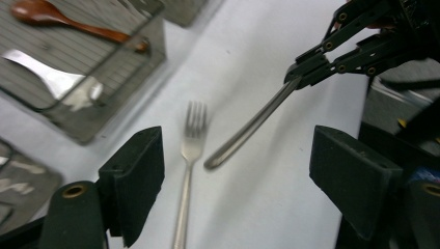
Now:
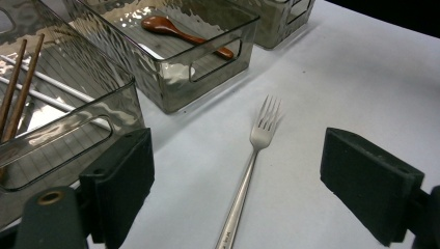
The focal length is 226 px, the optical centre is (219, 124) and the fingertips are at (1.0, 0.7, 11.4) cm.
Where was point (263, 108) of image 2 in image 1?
[189, 114]
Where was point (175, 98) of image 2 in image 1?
[88, 120]
